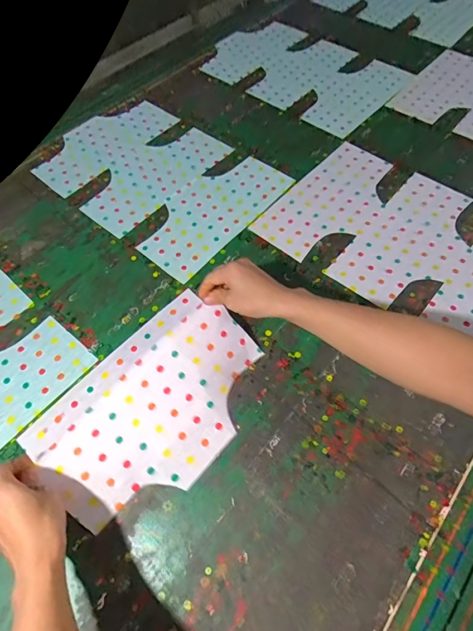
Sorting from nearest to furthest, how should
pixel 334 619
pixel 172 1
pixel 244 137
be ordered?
1. pixel 334 619
2. pixel 244 137
3. pixel 172 1

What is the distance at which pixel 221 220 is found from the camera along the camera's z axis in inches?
27.17

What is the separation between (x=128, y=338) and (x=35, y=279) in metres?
0.213

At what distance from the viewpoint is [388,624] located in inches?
15.52

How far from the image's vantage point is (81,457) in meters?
0.457

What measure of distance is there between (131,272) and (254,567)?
1.566ft

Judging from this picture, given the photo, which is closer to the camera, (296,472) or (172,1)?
(296,472)

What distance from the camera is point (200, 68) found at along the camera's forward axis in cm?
94.3

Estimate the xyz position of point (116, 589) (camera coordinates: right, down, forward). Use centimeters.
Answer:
(-13.7, 31.4, 41.4)

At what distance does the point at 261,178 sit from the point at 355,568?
0.660 metres

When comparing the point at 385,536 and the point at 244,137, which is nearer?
the point at 385,536

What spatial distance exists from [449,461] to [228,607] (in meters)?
0.324

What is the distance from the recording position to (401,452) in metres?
0.479

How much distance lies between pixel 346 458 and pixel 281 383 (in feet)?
0.425

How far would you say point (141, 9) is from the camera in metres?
1.501

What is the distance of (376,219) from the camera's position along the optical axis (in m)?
0.674

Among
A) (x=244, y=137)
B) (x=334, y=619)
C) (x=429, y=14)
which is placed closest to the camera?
(x=334, y=619)

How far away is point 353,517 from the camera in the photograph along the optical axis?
1.460 ft

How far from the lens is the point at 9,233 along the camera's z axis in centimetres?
68.7

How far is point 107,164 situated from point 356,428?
2.328 feet

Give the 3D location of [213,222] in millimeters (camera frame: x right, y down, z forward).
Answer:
(-43, -177, 688)

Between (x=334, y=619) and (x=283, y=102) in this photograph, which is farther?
(x=283, y=102)

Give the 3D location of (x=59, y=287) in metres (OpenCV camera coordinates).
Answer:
(-0.306, -0.049, 0.624)
